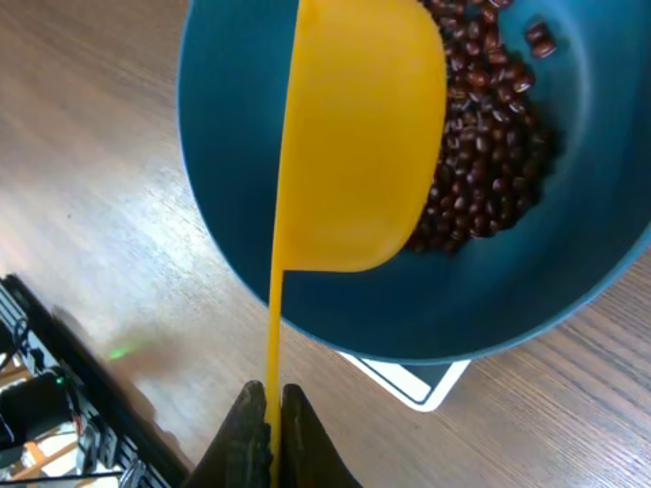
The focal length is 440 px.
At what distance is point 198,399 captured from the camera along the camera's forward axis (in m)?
0.392

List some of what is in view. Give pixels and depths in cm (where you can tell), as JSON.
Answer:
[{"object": "yellow scoop", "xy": [357, 137]}, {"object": "beans", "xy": [486, 137], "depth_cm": 17.9}, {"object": "bowl", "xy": [242, 163], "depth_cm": 20.7}]

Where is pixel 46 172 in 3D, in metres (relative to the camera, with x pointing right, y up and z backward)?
(-0.309, 0.079, -0.455)

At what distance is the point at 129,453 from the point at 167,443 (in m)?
0.046

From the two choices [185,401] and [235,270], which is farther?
[185,401]

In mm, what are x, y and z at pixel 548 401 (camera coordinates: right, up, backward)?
(111, -79, -232)

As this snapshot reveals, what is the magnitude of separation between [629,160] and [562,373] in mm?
125

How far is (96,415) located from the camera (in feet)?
1.500

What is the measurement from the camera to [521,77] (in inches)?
6.73

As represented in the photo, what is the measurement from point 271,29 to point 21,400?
1.520 ft

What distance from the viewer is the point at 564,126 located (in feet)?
0.556

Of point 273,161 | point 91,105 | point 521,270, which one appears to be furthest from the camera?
point 91,105

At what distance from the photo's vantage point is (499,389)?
0.244 m

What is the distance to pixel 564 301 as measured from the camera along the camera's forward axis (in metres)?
0.126

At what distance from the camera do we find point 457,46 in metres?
0.178

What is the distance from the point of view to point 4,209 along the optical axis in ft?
1.754

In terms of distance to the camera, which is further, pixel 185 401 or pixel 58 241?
pixel 58 241

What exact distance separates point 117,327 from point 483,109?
410 millimetres
